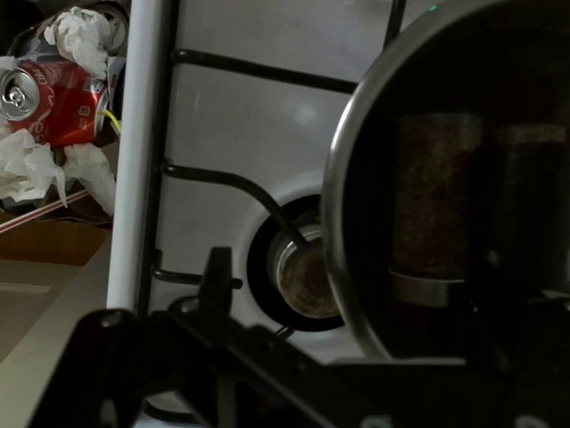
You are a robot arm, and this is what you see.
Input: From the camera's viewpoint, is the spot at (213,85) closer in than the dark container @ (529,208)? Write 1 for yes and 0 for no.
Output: 0
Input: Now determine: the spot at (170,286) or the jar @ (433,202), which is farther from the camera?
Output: The spot at (170,286).
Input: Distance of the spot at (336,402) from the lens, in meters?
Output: Around 0.074 m.
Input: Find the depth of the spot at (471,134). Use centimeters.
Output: Around 21.0 cm.
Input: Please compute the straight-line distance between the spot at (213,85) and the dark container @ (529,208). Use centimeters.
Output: Around 17.8 cm.
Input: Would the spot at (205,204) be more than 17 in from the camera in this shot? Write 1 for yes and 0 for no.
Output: 0
